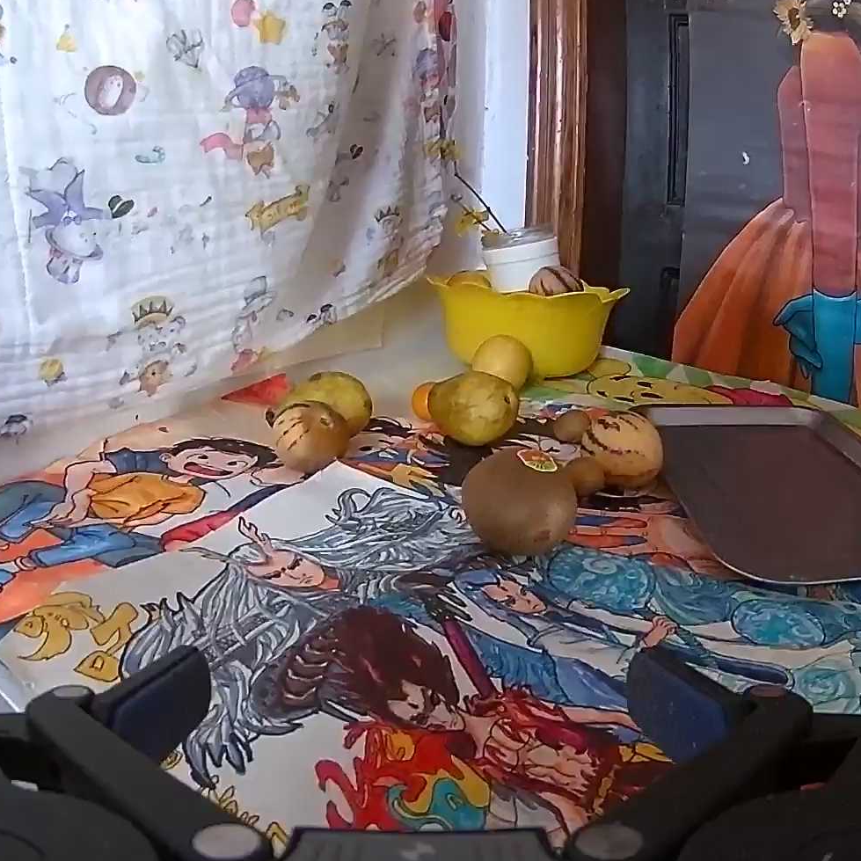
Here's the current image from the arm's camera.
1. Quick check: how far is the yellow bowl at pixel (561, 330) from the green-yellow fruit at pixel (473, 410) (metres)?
Approximately 0.219 m.
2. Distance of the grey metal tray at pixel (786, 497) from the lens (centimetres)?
The camera is 39.6 cm from the grey metal tray at pixel (786, 497).
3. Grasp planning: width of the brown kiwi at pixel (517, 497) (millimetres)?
Maybe 57 mm.
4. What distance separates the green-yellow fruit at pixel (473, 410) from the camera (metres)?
Estimated at 0.457 m.
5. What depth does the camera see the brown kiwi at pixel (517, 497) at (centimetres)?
Depth: 30.9 cm.
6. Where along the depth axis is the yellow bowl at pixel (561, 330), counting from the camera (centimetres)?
Estimated at 62.1 cm.
